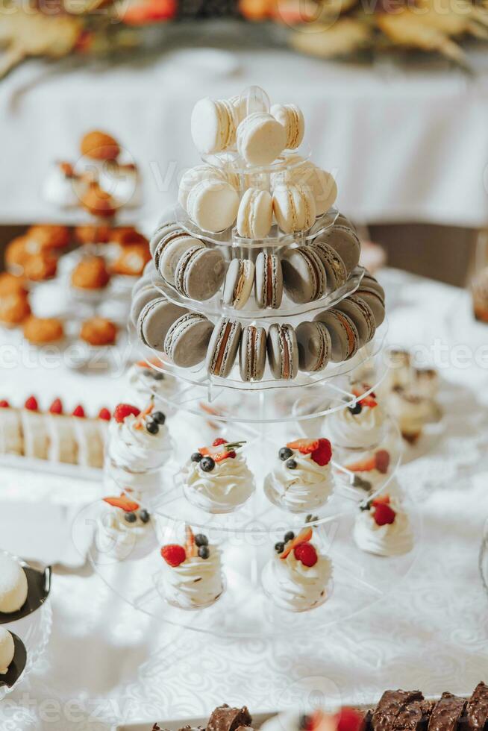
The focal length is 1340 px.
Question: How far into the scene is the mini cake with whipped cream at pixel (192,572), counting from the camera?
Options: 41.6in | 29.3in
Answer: 41.6in

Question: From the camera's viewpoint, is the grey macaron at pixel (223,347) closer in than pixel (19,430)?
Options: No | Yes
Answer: Yes

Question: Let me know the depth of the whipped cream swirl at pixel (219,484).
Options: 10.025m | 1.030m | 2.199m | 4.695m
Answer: 1.030m

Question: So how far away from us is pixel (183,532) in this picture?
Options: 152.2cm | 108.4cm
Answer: 108.4cm

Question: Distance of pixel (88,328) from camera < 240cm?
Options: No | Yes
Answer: Yes

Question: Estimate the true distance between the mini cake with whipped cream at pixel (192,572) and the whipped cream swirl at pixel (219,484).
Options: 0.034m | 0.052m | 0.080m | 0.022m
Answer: 0.080m

